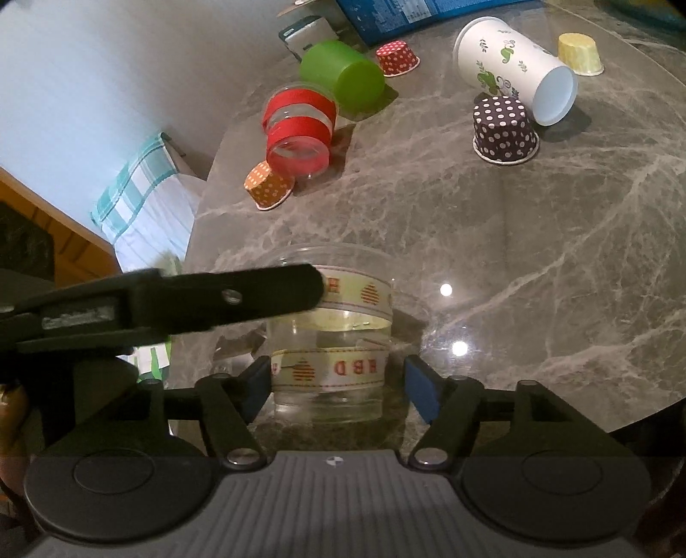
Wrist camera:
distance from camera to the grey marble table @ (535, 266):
142mm.
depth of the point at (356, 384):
117mm.
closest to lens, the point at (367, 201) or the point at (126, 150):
The point at (367, 201).
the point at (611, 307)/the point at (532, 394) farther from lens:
The point at (611, 307).
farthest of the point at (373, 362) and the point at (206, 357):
The point at (206, 357).
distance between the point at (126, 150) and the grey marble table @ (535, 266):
969mm.
